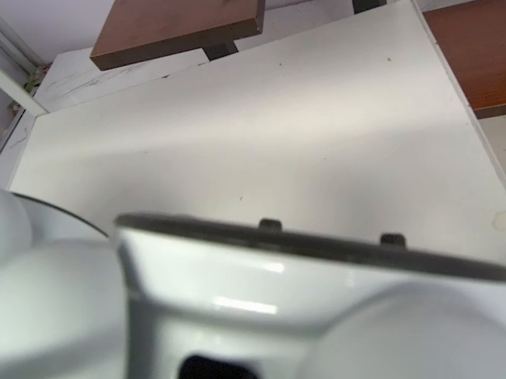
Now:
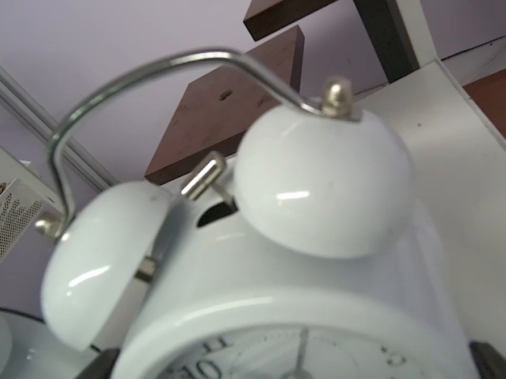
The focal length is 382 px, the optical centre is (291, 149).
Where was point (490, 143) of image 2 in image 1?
[448, 88]
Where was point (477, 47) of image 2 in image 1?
out of view
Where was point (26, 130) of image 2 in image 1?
out of view
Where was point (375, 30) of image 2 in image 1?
out of view
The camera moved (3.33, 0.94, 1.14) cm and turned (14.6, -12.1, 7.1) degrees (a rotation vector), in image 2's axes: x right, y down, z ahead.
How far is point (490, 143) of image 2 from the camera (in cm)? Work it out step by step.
Same point in image 1: (448, 88)
Lens distortion: small
With the camera's turn undone = (448, 88) rotated by (-14.6, 12.1, -7.1) degrees = (546, 158)
Parallax in x = 546 − 490 = 56 px
Pixels from centre = 546 − 291 = 255 px
Depth = (focal length × move right − pixels from centre × move ahead) / parallax = (382 × 3.33 − 255 × 1.14) / 56 = (1272.06 − 290.7) / 56 = 981.36 / 56 = 17.5 cm
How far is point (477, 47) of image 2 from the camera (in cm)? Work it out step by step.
Same point in image 1: out of view, so can't triangulate
Depth ≈ 49.5 cm
